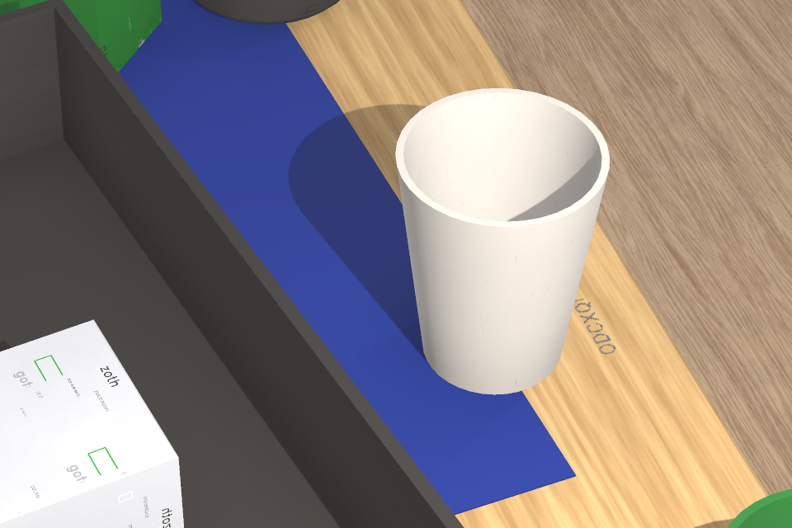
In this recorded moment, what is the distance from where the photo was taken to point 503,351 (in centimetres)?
90.2

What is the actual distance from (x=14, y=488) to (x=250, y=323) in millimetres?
138

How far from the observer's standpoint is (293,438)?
0.889 m

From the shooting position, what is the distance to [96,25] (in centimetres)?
103.6

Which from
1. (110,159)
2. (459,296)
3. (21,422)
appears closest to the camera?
(21,422)

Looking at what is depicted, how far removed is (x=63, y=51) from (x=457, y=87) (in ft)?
0.611

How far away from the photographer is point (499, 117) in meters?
0.909

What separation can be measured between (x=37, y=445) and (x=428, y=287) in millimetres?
173

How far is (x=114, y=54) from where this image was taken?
1.060 metres

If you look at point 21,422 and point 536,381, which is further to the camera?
point 536,381

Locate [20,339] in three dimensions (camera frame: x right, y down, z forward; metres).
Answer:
(-0.152, 0.031, 0.939)

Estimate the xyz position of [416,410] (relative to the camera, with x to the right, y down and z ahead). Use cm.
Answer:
(0.8, 5.8, 91.6)

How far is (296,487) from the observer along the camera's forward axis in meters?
0.882

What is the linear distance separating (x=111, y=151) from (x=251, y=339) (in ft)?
0.428

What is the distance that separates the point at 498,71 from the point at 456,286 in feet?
0.728

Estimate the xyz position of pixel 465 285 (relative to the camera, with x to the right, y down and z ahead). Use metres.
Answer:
(0.026, 0.008, 0.875)

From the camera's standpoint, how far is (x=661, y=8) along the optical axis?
7.663 feet

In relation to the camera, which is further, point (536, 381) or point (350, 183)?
point (350, 183)

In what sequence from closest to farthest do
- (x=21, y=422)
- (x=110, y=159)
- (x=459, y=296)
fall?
1. (x=21, y=422)
2. (x=459, y=296)
3. (x=110, y=159)

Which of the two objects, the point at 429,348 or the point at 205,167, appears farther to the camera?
the point at 205,167

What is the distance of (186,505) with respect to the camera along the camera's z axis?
0.875m

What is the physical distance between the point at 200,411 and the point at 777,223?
126.6 cm

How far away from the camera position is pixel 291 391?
872 mm
